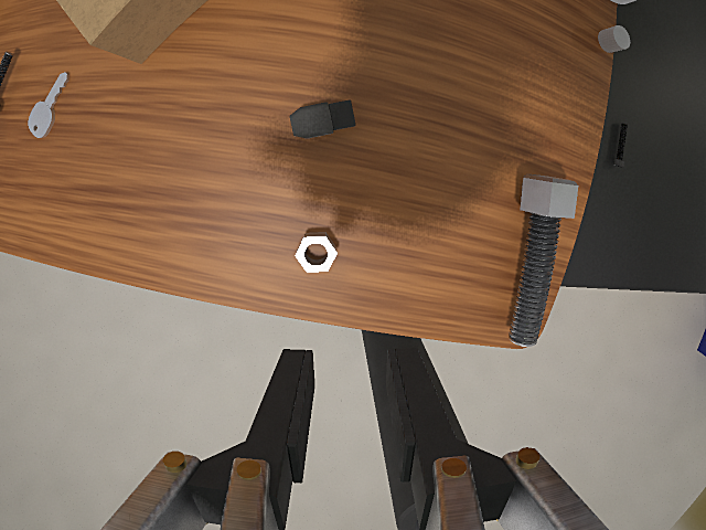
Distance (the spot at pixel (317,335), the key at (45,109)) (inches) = 38.4
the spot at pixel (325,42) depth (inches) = 6.4
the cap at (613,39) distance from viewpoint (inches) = 5.9
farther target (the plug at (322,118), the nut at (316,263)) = nut
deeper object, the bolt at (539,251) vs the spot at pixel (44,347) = spot at pixel (44,347)
